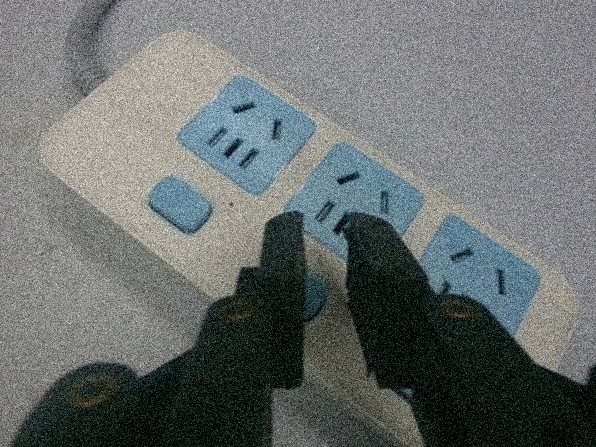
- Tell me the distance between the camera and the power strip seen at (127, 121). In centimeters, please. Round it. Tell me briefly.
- Approximately 13 centimeters.
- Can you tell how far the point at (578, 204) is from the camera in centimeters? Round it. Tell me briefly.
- About 17 centimeters.
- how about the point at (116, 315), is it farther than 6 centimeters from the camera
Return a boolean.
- true
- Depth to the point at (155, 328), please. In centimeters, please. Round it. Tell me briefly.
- It's 14 centimeters away.
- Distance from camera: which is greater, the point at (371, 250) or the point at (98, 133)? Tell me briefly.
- The point at (98, 133), by depth.
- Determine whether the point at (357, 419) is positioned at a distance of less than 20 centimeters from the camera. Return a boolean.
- true
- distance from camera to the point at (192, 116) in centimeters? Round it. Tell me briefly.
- Around 13 centimeters.
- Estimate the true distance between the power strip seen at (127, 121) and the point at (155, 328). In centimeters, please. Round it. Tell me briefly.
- 7 centimeters
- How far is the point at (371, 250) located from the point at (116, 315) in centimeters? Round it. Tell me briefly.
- My estimate is 10 centimeters.
